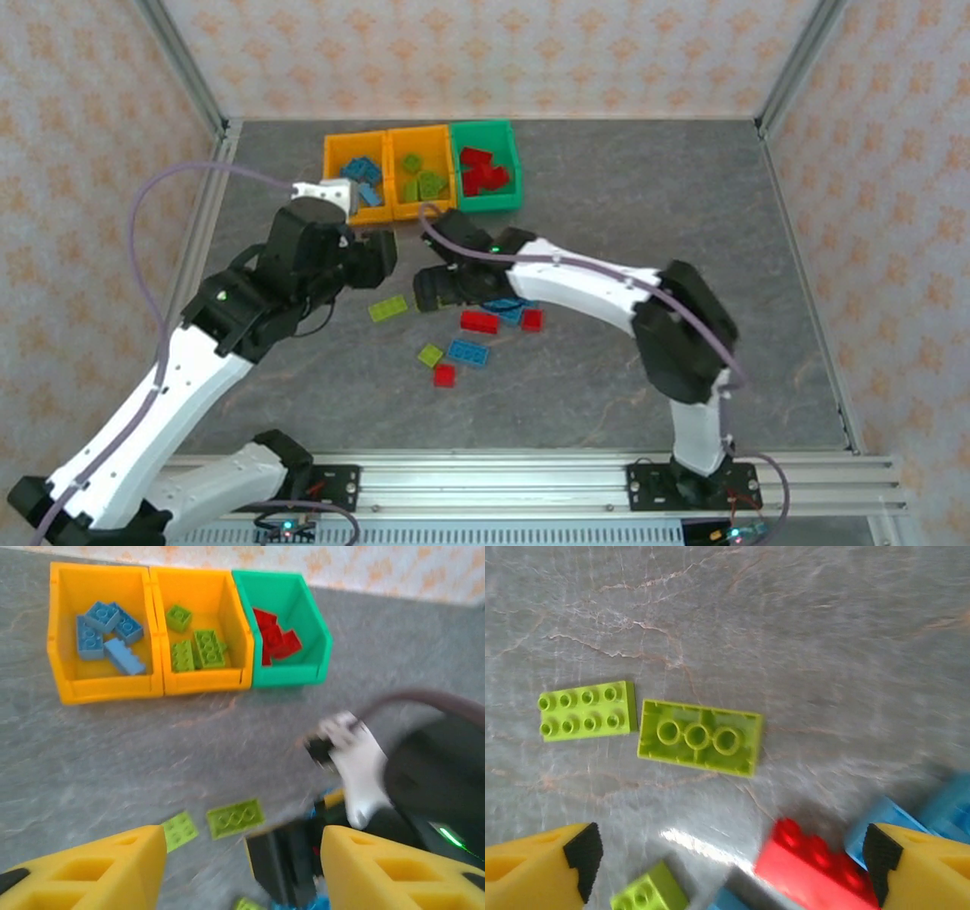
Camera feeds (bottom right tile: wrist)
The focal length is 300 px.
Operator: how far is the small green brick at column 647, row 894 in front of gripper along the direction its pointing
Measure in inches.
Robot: Approx. 1.5 inches
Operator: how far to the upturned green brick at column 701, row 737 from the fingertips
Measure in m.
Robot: Approx. 0.072 metres
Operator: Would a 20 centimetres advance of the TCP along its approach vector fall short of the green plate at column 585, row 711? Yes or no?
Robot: No
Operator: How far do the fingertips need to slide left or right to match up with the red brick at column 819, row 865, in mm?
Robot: Right 40 millimetres
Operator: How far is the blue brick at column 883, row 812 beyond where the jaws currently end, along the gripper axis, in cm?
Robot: Approx. 3.6 centimetres
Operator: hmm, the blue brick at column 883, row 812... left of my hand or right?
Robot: Right
